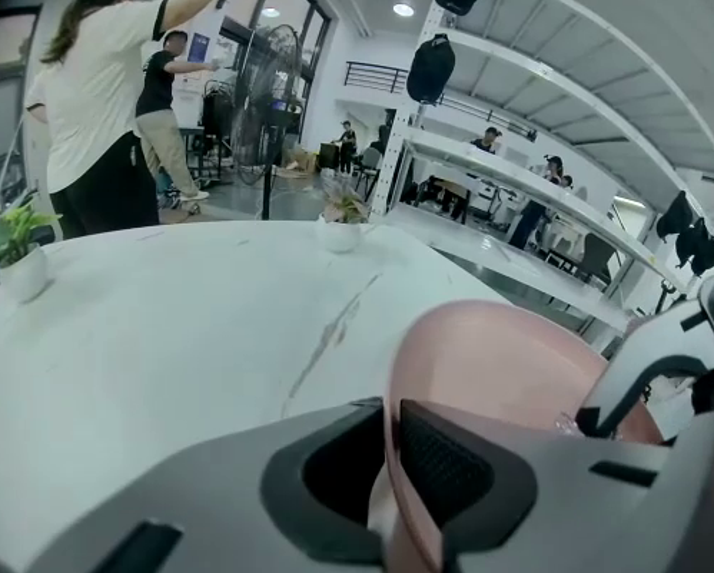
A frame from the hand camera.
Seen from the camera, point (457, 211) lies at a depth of 1.997 m.
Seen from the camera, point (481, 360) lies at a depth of 0.164 m.
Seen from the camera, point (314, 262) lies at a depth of 0.260 m.
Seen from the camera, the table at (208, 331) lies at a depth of 0.146 m.
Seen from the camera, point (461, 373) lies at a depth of 0.151 m.
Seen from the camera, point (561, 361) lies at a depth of 0.153 m.
